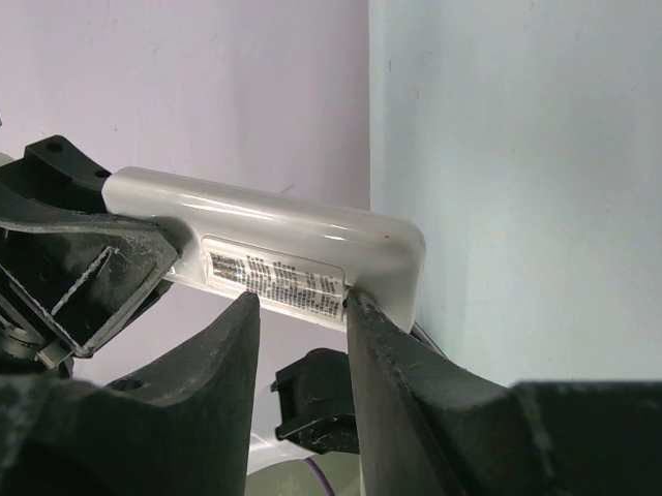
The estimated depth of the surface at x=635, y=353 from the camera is 8.3 in.
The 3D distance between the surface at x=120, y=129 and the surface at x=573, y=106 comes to 22.2 in.
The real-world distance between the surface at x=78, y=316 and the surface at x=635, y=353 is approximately 10.0 in.
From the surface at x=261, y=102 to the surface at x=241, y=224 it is 20.6 in.
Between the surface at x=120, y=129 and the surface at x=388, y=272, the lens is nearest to the surface at x=388, y=272.
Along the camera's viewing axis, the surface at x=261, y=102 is 24.8 in out.
